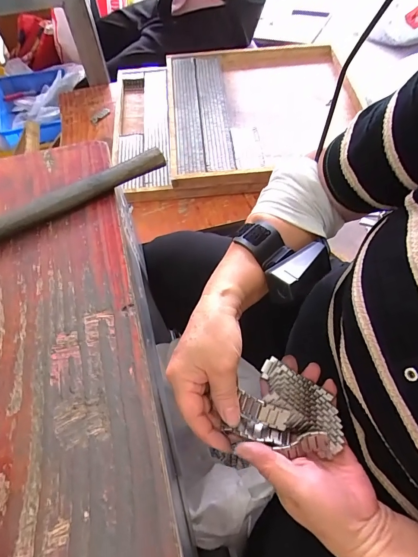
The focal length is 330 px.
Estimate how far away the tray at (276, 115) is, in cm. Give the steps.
Opposite edges: (167, 108), (360, 108)
Physical size ≈ 41.4 cm
Size in pixels = 360 − 167 = 193 px
Distance = focal length × physical size ÷ size in pixels = 330 × 41.4 ÷ 193 = 70.8 cm
